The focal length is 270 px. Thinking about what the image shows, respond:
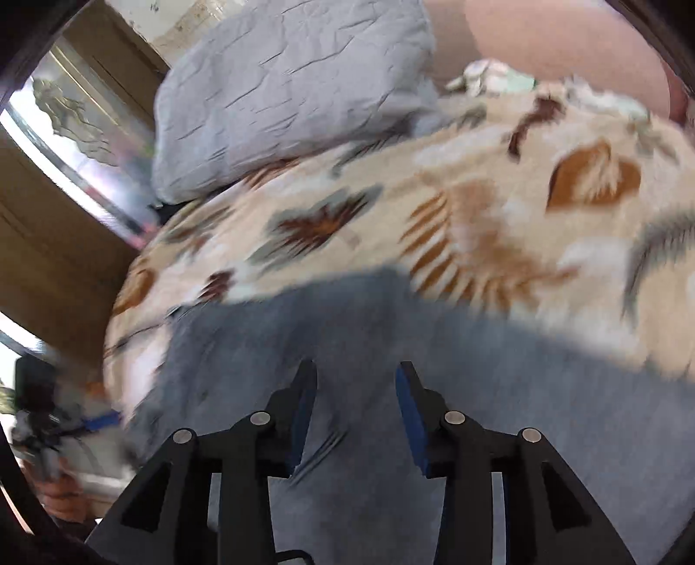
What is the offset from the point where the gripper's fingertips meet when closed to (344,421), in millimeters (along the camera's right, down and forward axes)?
(-5, 35, 15)

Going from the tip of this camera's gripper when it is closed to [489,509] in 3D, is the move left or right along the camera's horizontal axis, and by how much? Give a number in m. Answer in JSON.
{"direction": "right", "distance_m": 0.031}

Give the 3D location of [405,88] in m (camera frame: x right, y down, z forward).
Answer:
(0.065, -0.254, 0.245)

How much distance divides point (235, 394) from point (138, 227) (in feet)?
2.71

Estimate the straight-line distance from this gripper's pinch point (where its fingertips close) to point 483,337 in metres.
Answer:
0.08

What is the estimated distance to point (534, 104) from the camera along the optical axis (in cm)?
22.9

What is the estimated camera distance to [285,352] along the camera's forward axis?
186mm

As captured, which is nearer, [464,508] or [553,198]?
[464,508]

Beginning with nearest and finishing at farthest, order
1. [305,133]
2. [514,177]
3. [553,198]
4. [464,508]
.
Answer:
[464,508], [553,198], [514,177], [305,133]

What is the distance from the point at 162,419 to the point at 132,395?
0.15 meters

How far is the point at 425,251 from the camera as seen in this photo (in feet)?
0.67

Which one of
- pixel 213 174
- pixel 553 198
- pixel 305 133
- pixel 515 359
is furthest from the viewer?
pixel 213 174

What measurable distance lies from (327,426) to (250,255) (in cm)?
21.6

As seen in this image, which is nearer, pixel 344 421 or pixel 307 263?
pixel 344 421

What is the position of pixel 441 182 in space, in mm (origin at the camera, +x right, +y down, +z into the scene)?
(85, -110, 228)

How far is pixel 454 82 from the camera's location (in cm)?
31.1

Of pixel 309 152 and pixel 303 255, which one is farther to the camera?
pixel 309 152

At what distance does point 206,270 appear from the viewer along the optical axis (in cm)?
31.8

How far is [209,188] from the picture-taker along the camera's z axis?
40.7cm

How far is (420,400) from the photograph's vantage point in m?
0.09

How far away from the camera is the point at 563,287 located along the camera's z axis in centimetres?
14.1

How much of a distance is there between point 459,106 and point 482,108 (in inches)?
1.27

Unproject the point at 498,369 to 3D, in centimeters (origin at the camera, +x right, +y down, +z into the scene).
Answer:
(8.2, 3.9, 13.0)

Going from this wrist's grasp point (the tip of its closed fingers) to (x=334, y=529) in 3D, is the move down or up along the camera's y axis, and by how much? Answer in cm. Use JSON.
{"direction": "down", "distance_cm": 9.8}

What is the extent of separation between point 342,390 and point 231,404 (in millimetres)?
97

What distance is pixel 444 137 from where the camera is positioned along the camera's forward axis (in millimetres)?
254

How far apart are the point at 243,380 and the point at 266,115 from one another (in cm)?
32.6
